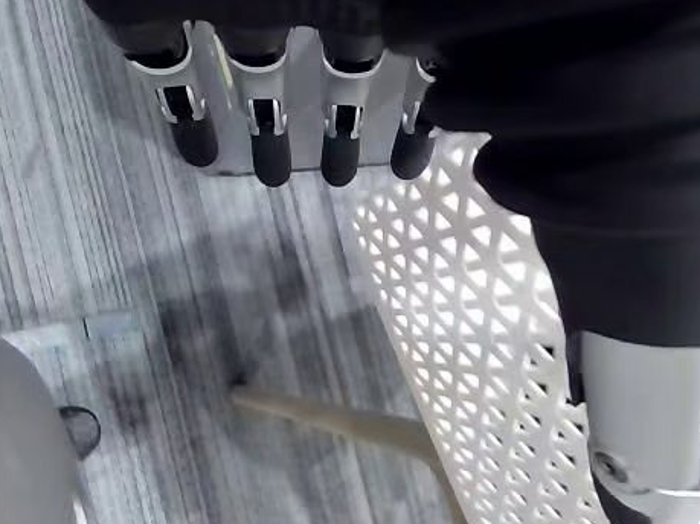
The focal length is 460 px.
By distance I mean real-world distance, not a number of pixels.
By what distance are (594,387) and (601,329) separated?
0.015m

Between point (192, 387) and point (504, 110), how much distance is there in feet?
1.856

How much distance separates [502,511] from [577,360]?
181mm

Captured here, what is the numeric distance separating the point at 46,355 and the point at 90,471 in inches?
5.17

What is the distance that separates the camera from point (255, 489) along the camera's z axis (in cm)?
57.0

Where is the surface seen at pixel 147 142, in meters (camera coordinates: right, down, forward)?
(-0.250, -0.148, 0.577)

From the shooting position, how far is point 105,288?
53.5cm

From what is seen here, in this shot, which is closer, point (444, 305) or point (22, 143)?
point (444, 305)

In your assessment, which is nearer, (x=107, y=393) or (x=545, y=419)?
(x=545, y=419)

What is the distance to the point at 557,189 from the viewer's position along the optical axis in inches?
2.48

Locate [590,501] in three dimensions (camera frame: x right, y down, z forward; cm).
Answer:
(9.6, 9.6, 18.2)

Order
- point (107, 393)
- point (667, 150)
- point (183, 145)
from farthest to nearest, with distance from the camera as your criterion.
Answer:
point (107, 393) > point (183, 145) > point (667, 150)

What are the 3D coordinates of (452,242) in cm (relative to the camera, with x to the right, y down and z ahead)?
(4.3, -0.8, 19.0)

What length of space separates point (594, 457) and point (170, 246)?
0.547 metres

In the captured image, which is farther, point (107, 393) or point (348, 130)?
point (107, 393)

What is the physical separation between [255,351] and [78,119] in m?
0.345

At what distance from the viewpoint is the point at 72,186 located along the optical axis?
536 millimetres

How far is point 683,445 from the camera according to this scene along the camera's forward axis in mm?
82

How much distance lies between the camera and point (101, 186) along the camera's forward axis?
1.798ft

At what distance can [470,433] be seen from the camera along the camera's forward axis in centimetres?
22.3

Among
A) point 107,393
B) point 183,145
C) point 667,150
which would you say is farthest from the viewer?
point 107,393

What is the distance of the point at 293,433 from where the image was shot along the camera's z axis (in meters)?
0.602

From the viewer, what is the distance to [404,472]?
2.182ft
